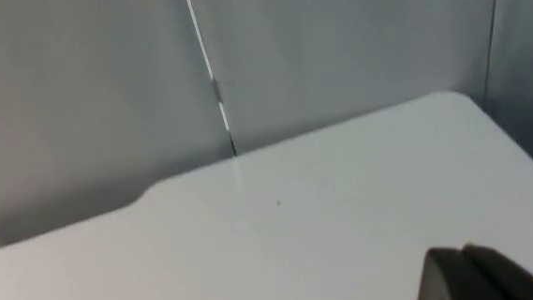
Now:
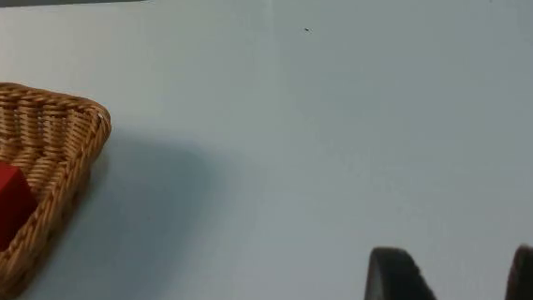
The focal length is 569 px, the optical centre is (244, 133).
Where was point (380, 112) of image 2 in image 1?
[362, 287]
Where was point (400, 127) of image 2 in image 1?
out of view
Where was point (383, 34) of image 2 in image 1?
[346, 192]
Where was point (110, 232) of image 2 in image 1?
out of view
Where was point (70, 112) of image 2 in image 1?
out of view
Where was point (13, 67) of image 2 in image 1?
out of view
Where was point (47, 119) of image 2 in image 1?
out of view
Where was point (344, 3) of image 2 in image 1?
[304, 164]
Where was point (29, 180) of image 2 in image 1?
out of view
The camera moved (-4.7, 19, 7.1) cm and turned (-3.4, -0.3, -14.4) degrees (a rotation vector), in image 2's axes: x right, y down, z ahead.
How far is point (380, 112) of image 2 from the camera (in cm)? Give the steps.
Match in image 1: (362, 287)
Lens distortion: small
Without the rotation = (362, 287) rotated by (3.4, 0.3, 14.4) degrees = (326, 276)
Shift in y = 276 - 112 = 164 px
Pixels from centre = 276 - 133 = 143 px
Depth = (focal length × move down - pixels from centre × move ahead) / shift = (569 × 19 - 143 × 7.1) / 164 = (10811 - 1015.3) / 164 = 9795.7 / 164 = 59.7 cm
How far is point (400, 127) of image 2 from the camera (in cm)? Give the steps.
Match in image 1: out of view, so can't triangulate
Depth ≈ 58.4 cm
